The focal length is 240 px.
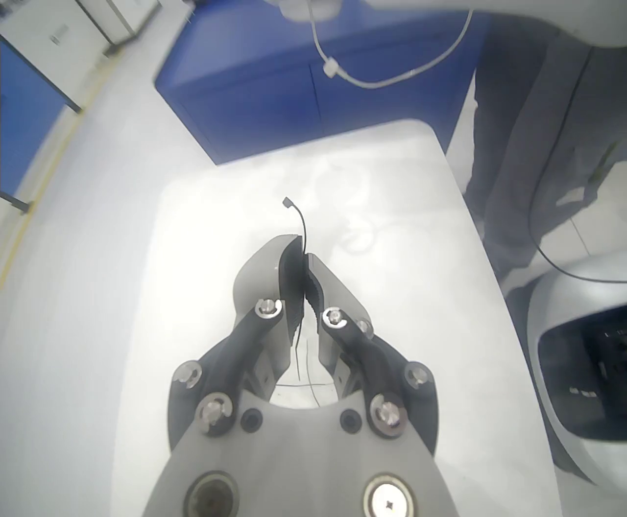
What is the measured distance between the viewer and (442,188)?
14.81 inches

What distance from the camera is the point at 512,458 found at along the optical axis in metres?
0.24

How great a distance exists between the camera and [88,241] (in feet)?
5.37

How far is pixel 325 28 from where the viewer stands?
401mm

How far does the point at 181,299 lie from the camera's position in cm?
41.7

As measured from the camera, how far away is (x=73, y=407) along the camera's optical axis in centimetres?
119.0

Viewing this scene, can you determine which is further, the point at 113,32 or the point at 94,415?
the point at 113,32

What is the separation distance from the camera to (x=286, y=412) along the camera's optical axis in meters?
0.06

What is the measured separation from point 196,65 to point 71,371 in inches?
69.49

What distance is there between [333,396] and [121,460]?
349mm

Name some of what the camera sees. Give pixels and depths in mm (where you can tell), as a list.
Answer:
- zip tie (304, 228)
- table (402, 205): 383 mm

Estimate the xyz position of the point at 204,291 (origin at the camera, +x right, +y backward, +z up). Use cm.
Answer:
(-17.7, -41.3, -5.9)

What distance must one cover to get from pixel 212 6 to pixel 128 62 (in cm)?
350.9

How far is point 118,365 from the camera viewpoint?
1200mm

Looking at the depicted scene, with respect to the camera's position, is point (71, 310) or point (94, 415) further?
point (71, 310)

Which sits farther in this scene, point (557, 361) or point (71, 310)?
point (71, 310)

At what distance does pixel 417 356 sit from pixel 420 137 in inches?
14.90

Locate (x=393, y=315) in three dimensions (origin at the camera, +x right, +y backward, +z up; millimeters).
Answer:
(123, -325, -80)
